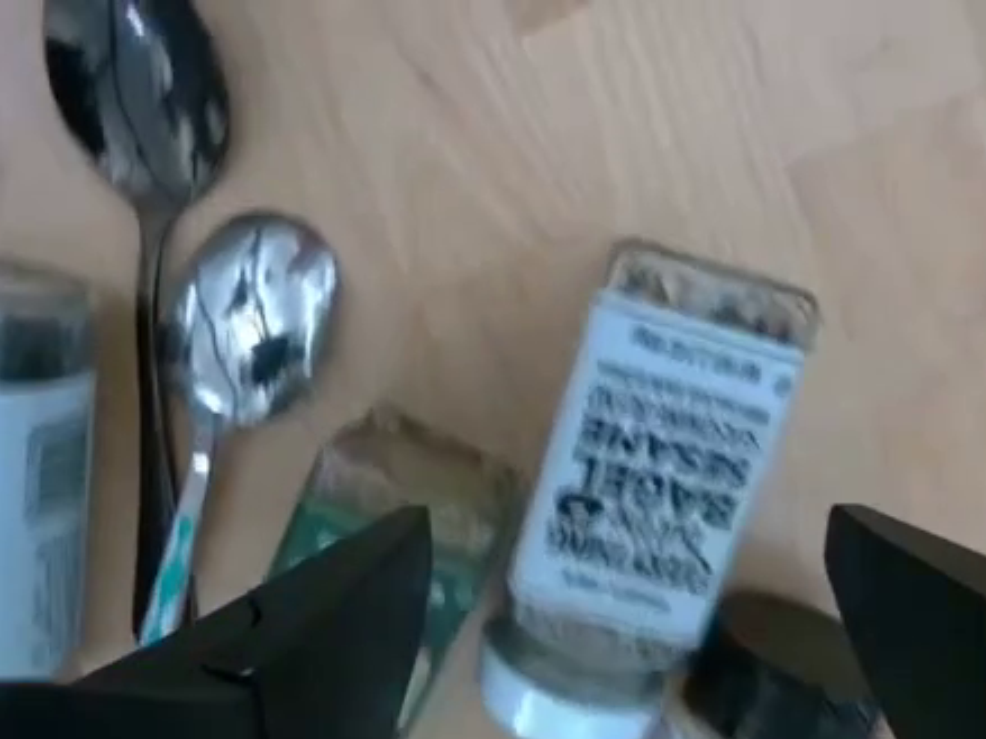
In this image, how far are the gripper's fingertips from the thin teal utensil handle seen at (176, 569)?
A. 2.1 cm B. 3.9 cm C. 12.9 cm D. 7.1 cm
Answer:
C. 12.9 cm
What's the offset between my fingertips and the white lid seen at (589, 733), per axis of my own frame?
A. left: 0.3 cm / down: 6.4 cm / forward: 2.5 cm B. left: 0.3 cm / up: 6.4 cm / forward: 2.5 cm
Answer:
A. left: 0.3 cm / down: 6.4 cm / forward: 2.5 cm
L/R offset to the silver spoon seen at (245, 322) from the tips?
A. right: 8.3 cm B. left: 8.3 cm
Answer:
B. left: 8.3 cm
Along the gripper's pointing direction, how far is the fingertip plane from the silver spoon seen at (245, 322)?
A. 7.0 cm B. 27.2 cm C. 13.8 cm D. 3.6 cm
Answer:
A. 7.0 cm
